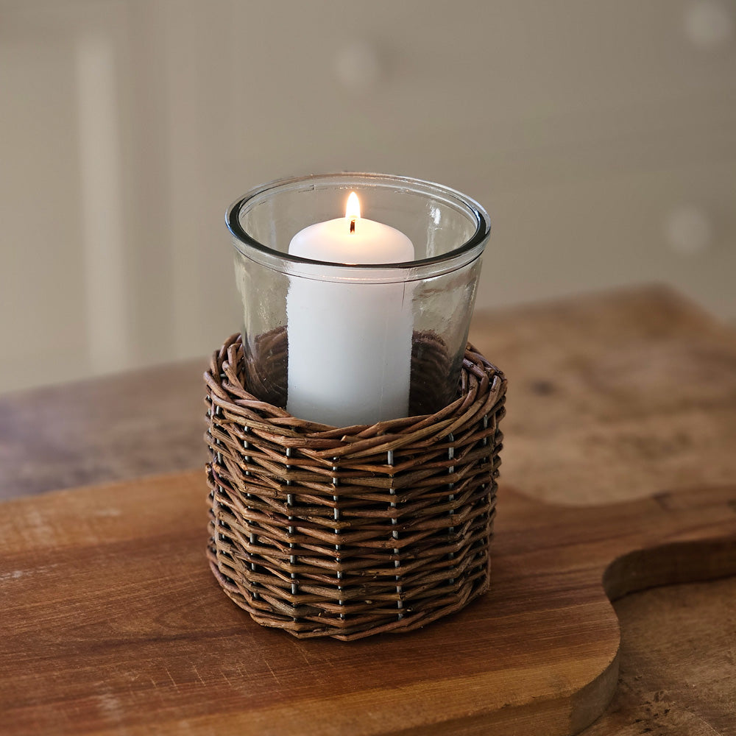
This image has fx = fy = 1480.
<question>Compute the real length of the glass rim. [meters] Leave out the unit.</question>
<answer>0.138</answer>
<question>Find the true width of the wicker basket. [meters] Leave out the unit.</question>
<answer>0.149</answer>
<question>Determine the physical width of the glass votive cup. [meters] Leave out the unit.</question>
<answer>0.149</answer>
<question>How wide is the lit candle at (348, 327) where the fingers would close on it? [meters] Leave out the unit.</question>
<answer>0.063</answer>
